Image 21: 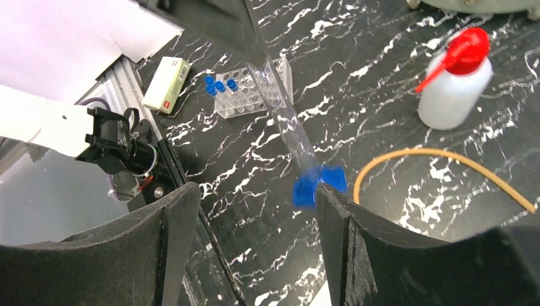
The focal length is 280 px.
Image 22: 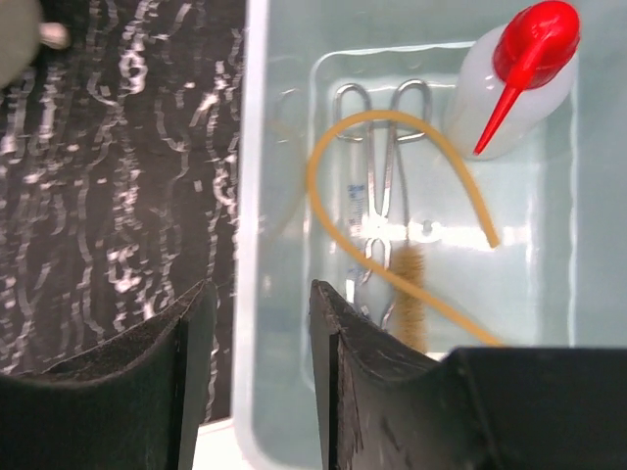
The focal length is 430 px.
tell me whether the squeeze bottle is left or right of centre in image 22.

right

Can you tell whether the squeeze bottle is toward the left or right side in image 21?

right

